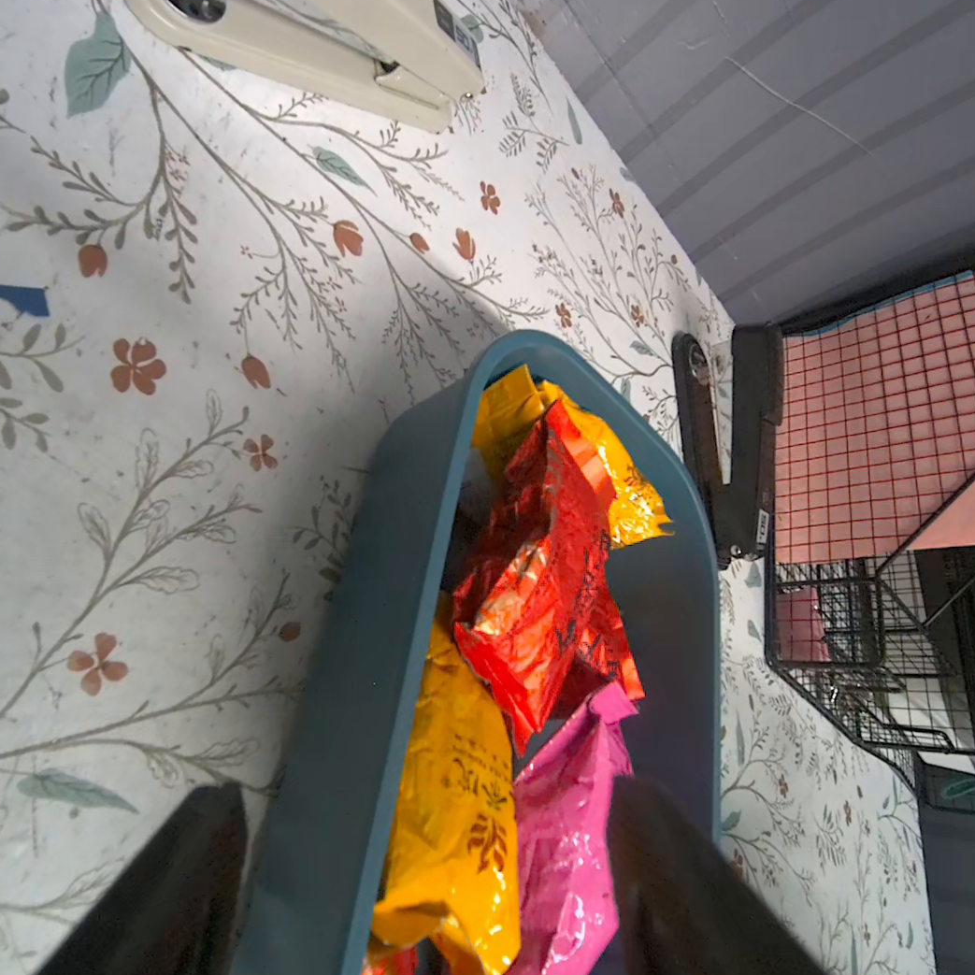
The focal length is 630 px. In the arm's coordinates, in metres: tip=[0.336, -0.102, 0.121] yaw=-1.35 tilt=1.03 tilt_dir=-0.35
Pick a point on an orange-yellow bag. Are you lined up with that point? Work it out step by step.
Orange-yellow bag: pixel (447, 903)
Spot straight below the gripper: (157, 761)
Gap right in the image ~ 0.051 m
Gap up in the image ~ -0.029 m
Image right, in the arm's axes = (cos(yaw), sin(yaw)) = (cos(-1.35), sin(-1.35)) = (0.219, -0.976)
Image up, in the arm's axes = (-sin(yaw), cos(yaw)) = (0.976, 0.219)
Move = gap right * image right + gap up * image up = 0.051 * (0.219, -0.976) + (-0.029) * (0.976, 0.219) = (-0.017, -0.056) m
Goal = tip + move = (0.336, -0.102) + (-0.017, -0.056) = (0.319, -0.158) m
Length of the move = sqrt((-0.017)**2 + (-0.056)**2) = 0.059 m
Lined up (within 0.02 m)? 0.059 >= 0.02, so no
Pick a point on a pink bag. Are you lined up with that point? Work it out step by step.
Pink bag: pixel (565, 781)
Spot straight below the gripper: (157, 761)
Gap right in the image ~ 0.113 m
Gap up in the image ~ -0.010 m
Image right, in the arm's axes = (cos(yaw), sin(yaw)) = (cos(-1.35), sin(-1.35)) = (0.219, -0.976)
Image up, in the arm's axes = (-sin(yaw), cos(yaw)) = (0.976, 0.219)
Move = gap right * image right + gap up * image up = 0.113 * (0.219, -0.976) + (-0.010) * (0.976, 0.219) = (0.015, -0.112) m
Goal = tip + move = (0.336, -0.102) + (0.015, -0.112) = (0.351, -0.214) m
Length of the move = sqrt(0.015**2 + (-0.112)**2) = 0.113 m
Lined up (within 0.02 m)? 0.113 >= 0.02, so no
